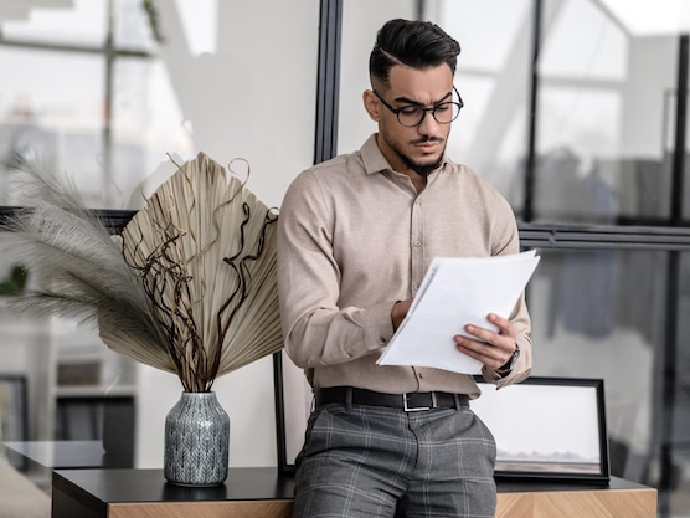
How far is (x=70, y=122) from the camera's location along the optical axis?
313cm

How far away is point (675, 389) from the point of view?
3969 mm

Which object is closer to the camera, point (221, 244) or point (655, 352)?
point (221, 244)

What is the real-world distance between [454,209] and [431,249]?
12cm

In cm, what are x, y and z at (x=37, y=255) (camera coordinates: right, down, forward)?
(-70, -1, 292)

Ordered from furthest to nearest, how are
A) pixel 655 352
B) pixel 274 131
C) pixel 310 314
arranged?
pixel 655 352 → pixel 274 131 → pixel 310 314

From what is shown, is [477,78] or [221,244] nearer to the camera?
[221,244]

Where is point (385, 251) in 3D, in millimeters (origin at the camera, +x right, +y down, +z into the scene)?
(84, -16, 2662)

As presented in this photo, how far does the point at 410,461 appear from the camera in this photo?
2.59 metres

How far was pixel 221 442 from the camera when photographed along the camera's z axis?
283 cm

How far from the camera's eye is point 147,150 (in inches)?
126

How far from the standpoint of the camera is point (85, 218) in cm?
290

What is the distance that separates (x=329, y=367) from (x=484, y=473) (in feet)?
1.30

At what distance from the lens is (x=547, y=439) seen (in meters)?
3.19

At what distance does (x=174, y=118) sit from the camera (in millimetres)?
3222

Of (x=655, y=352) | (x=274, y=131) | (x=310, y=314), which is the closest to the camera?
(x=310, y=314)

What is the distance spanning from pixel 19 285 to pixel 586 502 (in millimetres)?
1457

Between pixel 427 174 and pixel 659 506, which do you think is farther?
pixel 659 506

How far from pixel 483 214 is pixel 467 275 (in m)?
0.48

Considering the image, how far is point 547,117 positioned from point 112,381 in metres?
1.48

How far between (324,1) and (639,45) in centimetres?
104

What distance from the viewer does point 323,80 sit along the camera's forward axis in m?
3.37

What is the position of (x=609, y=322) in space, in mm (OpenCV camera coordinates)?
(801, 191, 3851)
